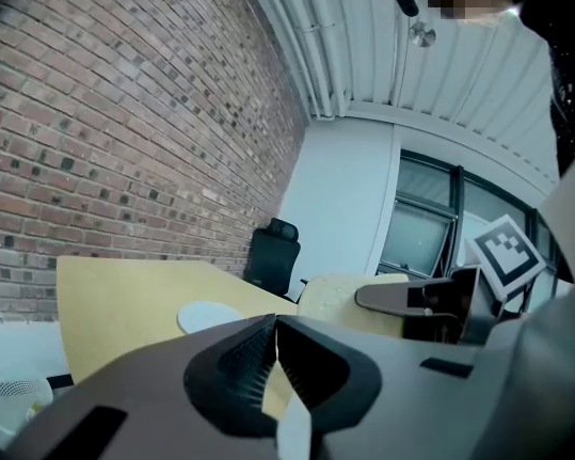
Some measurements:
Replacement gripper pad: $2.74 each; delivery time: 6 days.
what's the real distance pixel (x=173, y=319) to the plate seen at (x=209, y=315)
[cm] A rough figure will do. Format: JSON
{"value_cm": 9}
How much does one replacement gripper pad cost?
One replacement gripper pad costs $2.74.
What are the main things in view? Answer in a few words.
Brick wall, table, round white object, black chair, windows, black-and-white marker, gripper
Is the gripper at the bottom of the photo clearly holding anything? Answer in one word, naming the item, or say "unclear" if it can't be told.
Unclear
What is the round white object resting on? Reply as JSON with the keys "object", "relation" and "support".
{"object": "round white object", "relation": "on", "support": "table"}
